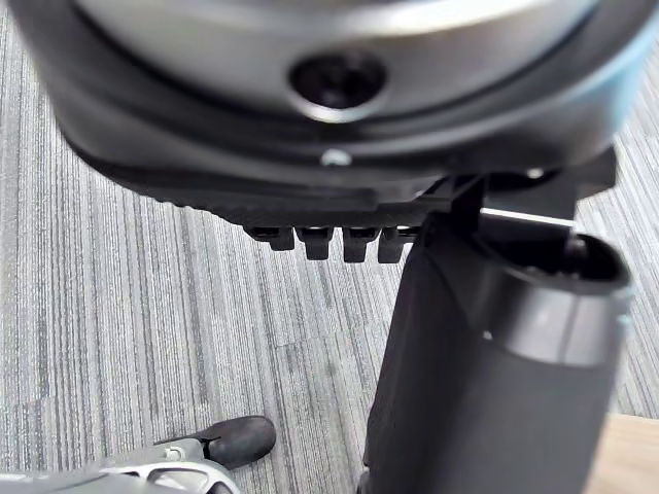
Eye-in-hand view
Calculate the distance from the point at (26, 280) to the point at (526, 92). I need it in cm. I'd say 70.0 cm.
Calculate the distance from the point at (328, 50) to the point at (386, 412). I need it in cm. I'd say 6.7 cm.
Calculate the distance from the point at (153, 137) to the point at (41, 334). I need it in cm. I'd say 64.1 cm.
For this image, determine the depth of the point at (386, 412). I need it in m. Somewhere near 0.067 m.
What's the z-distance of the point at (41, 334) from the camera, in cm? About 48.4 cm.
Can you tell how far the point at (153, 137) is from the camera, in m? It's 0.048 m away.
